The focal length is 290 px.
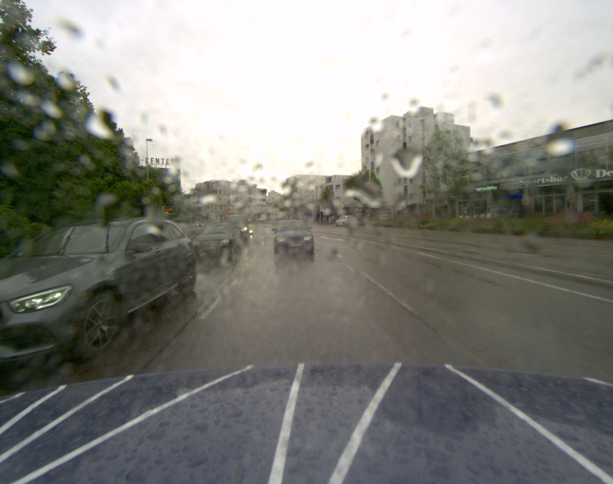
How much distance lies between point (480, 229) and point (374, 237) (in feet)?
22.3

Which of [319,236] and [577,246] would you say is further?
[319,236]

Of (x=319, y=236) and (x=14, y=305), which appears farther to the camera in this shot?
(x=319, y=236)

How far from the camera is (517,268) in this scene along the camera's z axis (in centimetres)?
789

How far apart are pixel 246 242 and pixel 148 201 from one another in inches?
281

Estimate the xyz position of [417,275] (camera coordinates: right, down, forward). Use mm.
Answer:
(2944, 848, 7673)

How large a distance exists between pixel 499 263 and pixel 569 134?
80.7 ft

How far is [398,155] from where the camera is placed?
53.3 meters

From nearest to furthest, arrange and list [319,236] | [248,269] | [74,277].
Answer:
[74,277], [248,269], [319,236]

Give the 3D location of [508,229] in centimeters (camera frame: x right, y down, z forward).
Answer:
(1165, -78, 1657)

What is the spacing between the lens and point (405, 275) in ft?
25.3

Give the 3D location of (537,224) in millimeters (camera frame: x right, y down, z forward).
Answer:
(12344, -957, 15410)

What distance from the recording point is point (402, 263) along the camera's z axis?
9549 millimetres

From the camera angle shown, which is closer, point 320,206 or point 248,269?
point 248,269

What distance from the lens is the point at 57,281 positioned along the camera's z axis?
334 cm

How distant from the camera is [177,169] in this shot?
55.3 meters

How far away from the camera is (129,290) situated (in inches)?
161

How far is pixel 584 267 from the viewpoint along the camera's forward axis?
25.7 feet

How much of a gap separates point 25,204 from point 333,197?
57564 mm

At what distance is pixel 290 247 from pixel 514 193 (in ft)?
106

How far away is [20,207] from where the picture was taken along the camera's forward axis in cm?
1352

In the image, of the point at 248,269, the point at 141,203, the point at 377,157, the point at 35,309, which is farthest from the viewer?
the point at 377,157

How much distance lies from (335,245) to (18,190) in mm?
16511
